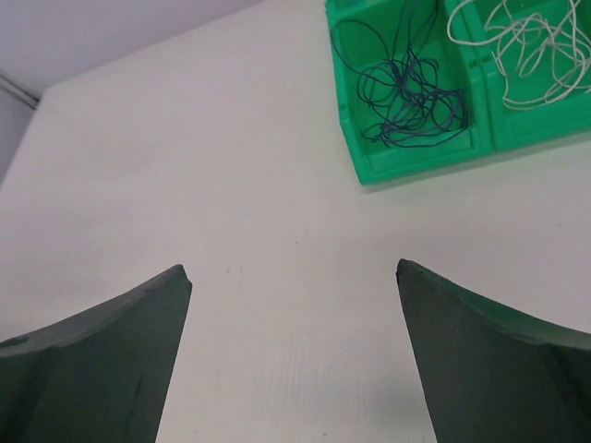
With respect to the gripper, is the green divided tray at 497,128 located on the left or on the right? -> The green divided tray at 497,128? right.
Checking: how far is the green divided tray at 497,128 from my camera right now? -> Somewhere near 300 mm.
